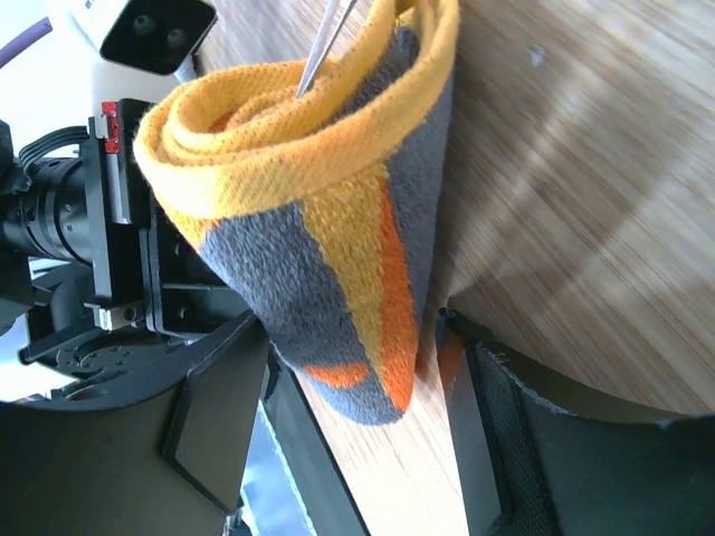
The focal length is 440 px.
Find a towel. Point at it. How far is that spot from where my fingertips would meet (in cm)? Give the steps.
Where the fingertips would meet: at (350, 320), depth ~ 14.9 cm
Towel: at (304, 198), depth ~ 9.2 cm
Forward = object depth - fingertip depth = 9.2 - 14.9 = -5.7 cm
Right of the fingertips ~ -0.9 cm
Down from the fingertips ~ -3.3 cm
Total distance = sqrt(forward**2 + right**2 + down**2) = sqrt((-5.7)**2 + (-0.9)**2 + (-3.3)**2) = 6.6 cm
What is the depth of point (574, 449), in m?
0.057
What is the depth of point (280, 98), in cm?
10.8
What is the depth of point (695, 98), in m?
0.076
